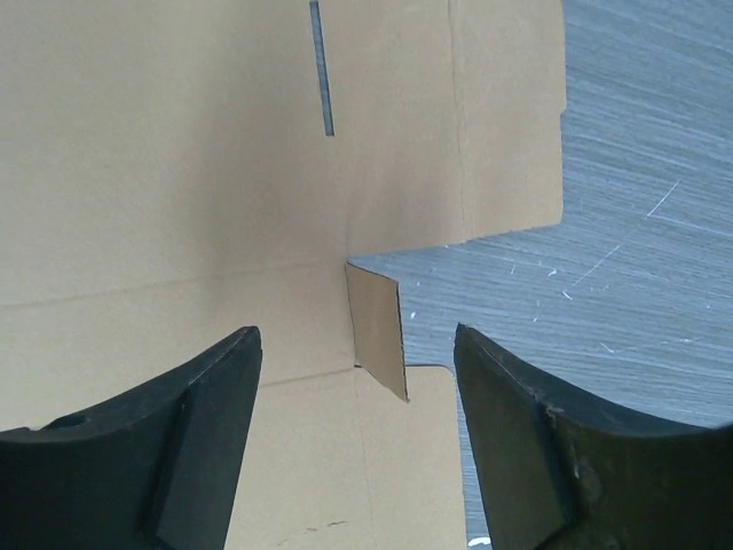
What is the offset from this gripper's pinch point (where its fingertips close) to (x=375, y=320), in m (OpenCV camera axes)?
(0.009, 0.001, 0.066)

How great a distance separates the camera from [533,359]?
0.269 m

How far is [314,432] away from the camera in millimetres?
250

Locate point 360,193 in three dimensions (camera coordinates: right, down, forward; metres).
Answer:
(0.000, -0.044, 0.228)

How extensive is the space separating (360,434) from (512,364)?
169 mm

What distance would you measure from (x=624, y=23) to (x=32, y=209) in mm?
309

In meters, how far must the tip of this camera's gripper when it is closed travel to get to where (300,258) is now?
0.088

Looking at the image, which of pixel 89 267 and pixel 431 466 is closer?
pixel 89 267

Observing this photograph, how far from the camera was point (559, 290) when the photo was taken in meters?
0.263

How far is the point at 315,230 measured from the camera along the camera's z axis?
227mm

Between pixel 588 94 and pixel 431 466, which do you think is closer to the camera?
pixel 588 94

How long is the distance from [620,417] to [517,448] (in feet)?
0.079

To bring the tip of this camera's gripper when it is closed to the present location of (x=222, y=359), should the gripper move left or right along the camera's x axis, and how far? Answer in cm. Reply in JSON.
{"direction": "left", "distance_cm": 3.2}

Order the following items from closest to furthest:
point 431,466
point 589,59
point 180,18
point 180,18
point 589,59
point 431,466

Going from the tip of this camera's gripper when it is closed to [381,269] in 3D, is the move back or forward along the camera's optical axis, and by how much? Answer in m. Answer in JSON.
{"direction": "forward", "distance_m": 0.089}

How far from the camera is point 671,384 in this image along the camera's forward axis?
0.973 ft

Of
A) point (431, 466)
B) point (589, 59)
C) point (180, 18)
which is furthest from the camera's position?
point (431, 466)

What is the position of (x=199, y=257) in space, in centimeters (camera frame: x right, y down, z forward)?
(-7.8, -1.1, 21.8)

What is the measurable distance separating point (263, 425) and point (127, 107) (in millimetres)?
170

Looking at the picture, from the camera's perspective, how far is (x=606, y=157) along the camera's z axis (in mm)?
252

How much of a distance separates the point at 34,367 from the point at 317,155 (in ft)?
0.556

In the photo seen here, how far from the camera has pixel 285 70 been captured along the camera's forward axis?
209 millimetres

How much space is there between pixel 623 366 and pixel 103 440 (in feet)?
0.997

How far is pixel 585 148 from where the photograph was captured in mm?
249

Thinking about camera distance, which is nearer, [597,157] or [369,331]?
[369,331]

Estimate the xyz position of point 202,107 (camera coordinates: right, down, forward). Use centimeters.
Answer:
(-7.3, -7.9, 20.5)

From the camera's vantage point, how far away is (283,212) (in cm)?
22.2
